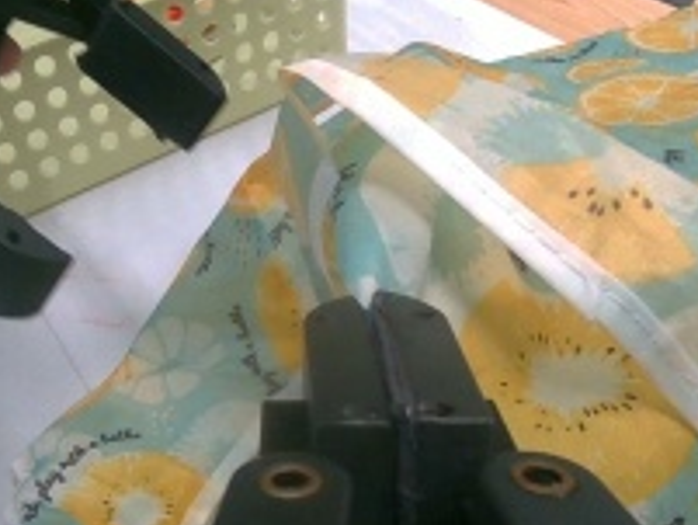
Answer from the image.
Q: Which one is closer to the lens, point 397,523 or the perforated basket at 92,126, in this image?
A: point 397,523
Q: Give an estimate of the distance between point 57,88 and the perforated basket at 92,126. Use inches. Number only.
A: 0.9
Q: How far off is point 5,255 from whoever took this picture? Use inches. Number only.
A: 6.1
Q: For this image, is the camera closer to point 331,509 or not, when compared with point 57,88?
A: yes
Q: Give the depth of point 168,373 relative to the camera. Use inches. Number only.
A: 10.6
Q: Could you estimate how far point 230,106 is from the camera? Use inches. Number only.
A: 14.9
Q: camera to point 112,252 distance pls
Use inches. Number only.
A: 13.0
